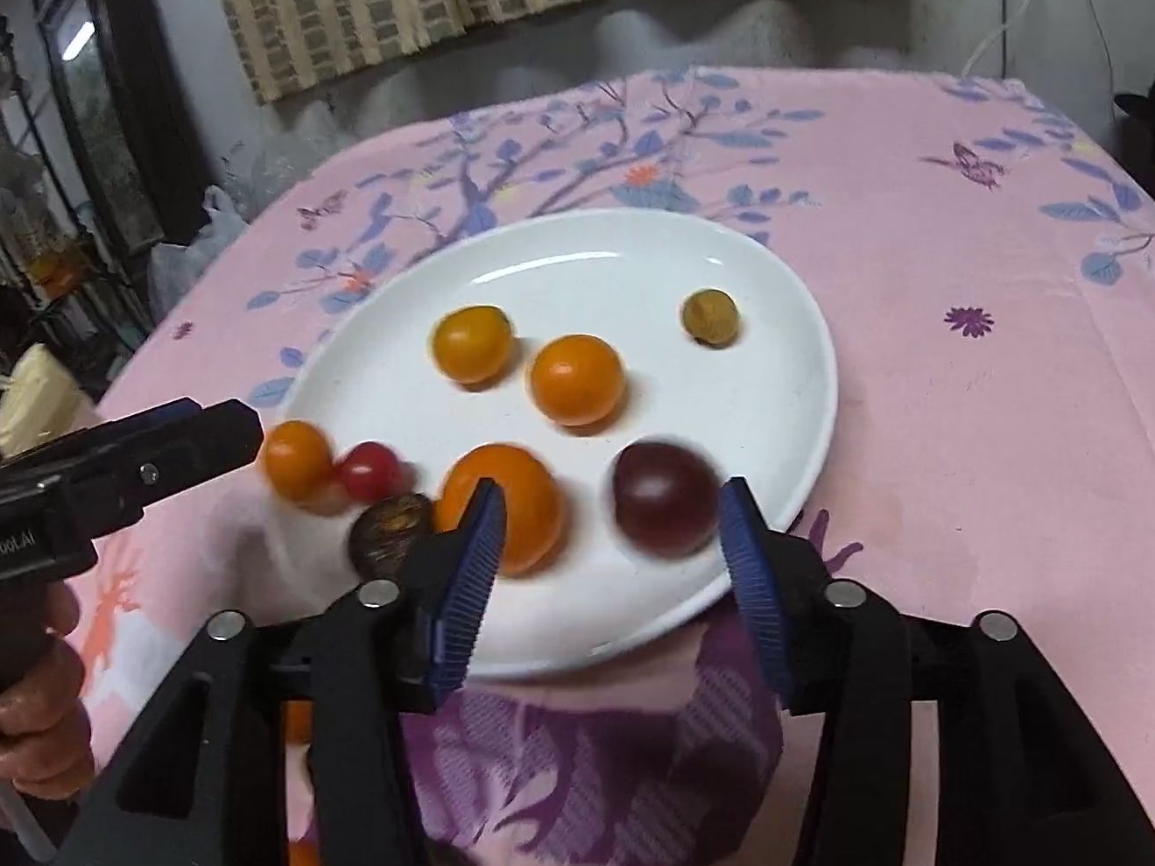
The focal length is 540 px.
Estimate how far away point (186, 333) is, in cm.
38.7
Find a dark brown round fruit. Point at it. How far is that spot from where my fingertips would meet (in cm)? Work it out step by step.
Where the fingertips would meet: pixel (618, 504), depth ≈ 12.9 cm
Dark brown round fruit: pixel (662, 483), depth ≈ 15.7 cm
Forward = object depth - fingertip depth = 15.7 - 12.9 = 2.8 cm
Right of the fingertips ≈ 1.3 cm
Down from the fingertips ≈ 0.1 cm
Distance = √(forward² + right² + down²) = √(2.8² + 1.3² + 0.1²) = 3.1 cm
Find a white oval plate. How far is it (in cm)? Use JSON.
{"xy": [613, 274], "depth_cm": 29.2}
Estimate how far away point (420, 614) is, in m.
0.07
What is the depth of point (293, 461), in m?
0.19
